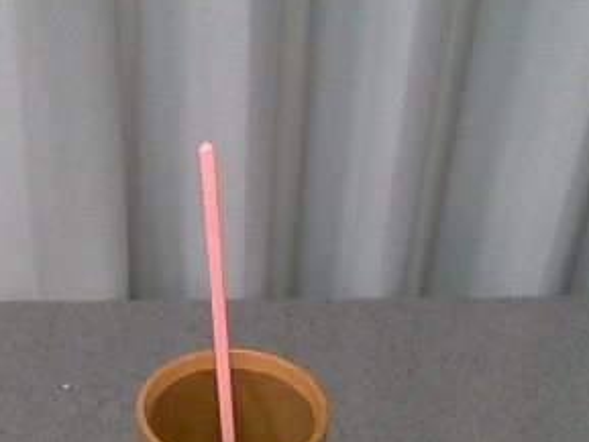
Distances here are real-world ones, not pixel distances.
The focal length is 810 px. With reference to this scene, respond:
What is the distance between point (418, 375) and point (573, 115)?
22.7 centimetres

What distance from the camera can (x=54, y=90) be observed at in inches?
22.10

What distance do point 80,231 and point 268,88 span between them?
180mm

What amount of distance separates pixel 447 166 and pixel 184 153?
223 millimetres

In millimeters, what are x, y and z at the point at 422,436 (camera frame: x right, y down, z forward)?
(83, 141, 535)

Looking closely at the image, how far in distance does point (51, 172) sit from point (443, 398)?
1.066ft

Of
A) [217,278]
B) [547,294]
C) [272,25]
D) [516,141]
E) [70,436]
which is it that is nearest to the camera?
[217,278]

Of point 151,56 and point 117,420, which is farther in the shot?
point 151,56

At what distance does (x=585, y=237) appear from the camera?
0.733 meters

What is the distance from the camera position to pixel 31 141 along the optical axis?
1.879ft

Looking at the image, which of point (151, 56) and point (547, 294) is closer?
point (151, 56)

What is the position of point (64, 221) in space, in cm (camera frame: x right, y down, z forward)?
(-17.8, 0.0, 61.2)

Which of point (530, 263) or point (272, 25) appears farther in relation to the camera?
point (530, 263)

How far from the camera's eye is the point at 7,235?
2.017 feet

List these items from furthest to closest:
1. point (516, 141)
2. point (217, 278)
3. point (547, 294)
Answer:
point (547, 294), point (516, 141), point (217, 278)

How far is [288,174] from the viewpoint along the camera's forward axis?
66.9 centimetres

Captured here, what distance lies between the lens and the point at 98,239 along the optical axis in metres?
0.633

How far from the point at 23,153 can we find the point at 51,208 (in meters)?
0.050

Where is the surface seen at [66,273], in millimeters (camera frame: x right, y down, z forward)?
(-184, 42, 636)

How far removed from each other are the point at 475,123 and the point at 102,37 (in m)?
0.304

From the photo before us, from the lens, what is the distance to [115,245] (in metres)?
0.646

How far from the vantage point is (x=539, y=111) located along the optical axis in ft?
2.136

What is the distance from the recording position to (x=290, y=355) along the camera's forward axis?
0.607 meters
